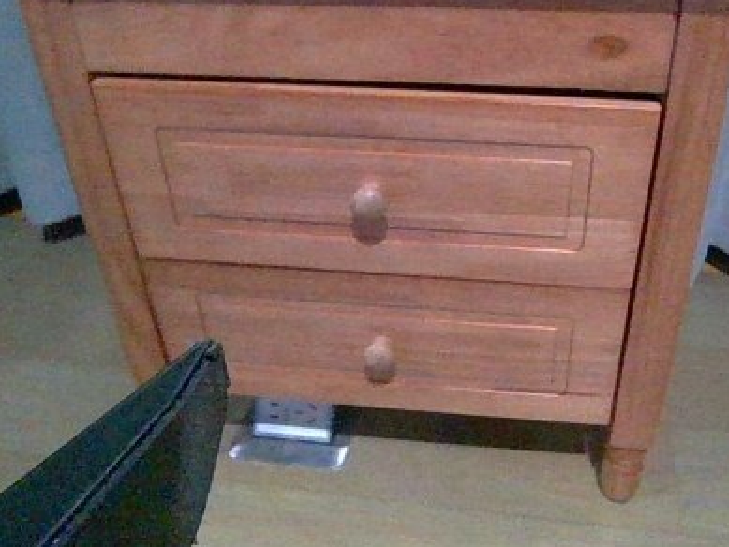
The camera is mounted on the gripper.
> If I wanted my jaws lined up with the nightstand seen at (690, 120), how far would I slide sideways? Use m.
right by 0.132
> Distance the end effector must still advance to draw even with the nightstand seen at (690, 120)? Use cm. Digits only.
35.5
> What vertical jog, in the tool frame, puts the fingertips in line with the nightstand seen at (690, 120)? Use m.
down by 0.121
